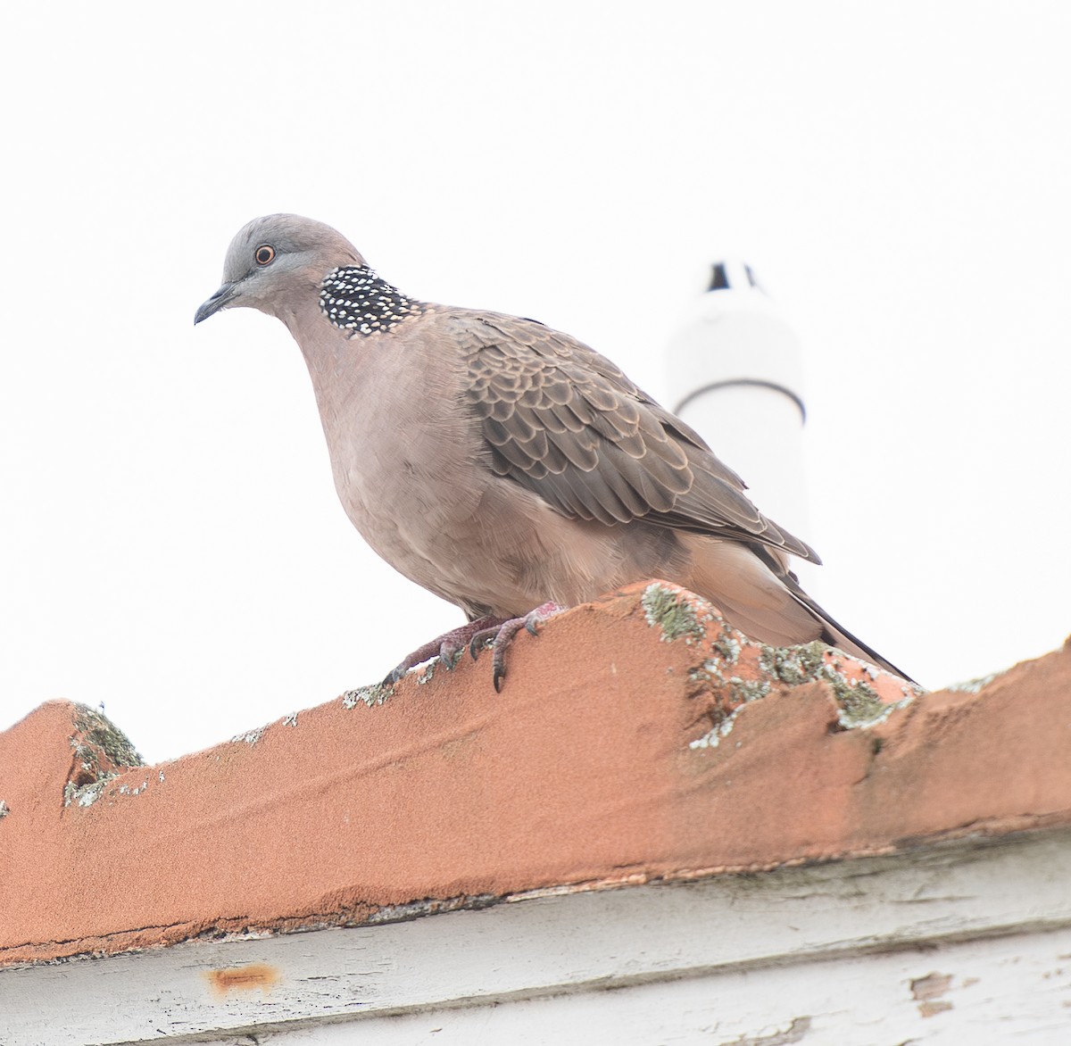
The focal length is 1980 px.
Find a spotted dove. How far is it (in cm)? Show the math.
Position in the image: (510, 450)
Endpoints: (226, 278), (900, 675)
Size in the image = √((900 − 226)² + (675 − 278)²) = 782 px
Physical size ≈ 26.5 cm
Depth = focal length × physical size / size in the image = 1980 × 26.5 / 782 = 67.1 cm
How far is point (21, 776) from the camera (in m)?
0.593
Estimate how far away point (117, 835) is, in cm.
56.2
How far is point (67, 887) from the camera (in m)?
0.566
